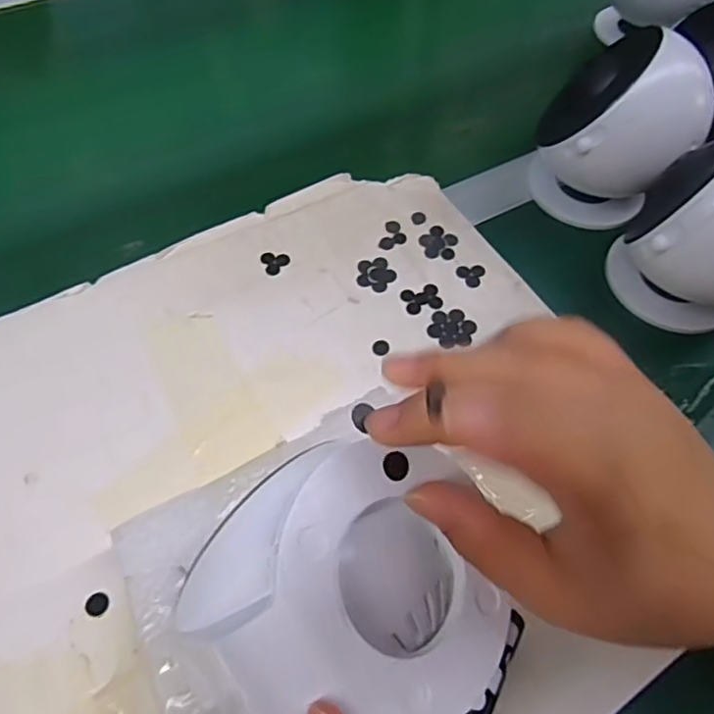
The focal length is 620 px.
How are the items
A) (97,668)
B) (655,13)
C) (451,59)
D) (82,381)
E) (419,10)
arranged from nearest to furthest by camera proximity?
(97,668), (82,381), (655,13), (419,10), (451,59)

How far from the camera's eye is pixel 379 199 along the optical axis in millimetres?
438

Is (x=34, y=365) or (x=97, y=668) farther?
(x=34, y=365)

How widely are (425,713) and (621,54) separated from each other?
0.378 m

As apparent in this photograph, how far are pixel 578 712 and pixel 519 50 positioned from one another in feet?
5.566

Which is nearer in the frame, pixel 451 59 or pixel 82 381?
pixel 82 381

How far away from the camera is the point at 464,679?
0.672 ft

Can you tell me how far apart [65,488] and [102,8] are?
3.404 feet

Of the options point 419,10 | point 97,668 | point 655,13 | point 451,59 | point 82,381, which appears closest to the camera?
point 97,668

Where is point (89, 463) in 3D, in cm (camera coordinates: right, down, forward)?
(-14.4, 5.4, 34.0)

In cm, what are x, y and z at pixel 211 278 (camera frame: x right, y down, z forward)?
(-9.5, -5.5, 39.6)

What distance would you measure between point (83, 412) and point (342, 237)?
0.641 ft

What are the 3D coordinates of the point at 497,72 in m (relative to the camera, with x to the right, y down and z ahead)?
(0.400, -0.827, 1.685)

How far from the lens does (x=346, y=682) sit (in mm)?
185

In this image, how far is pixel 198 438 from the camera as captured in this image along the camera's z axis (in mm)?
344

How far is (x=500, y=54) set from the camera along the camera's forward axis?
164.9cm

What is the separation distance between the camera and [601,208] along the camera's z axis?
1.423ft

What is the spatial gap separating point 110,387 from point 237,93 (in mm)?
1045

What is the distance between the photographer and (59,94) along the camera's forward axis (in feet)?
3.698

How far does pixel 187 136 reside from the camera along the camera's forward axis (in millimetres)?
1237

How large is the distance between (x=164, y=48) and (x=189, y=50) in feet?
0.153

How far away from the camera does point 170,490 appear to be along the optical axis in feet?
1.077
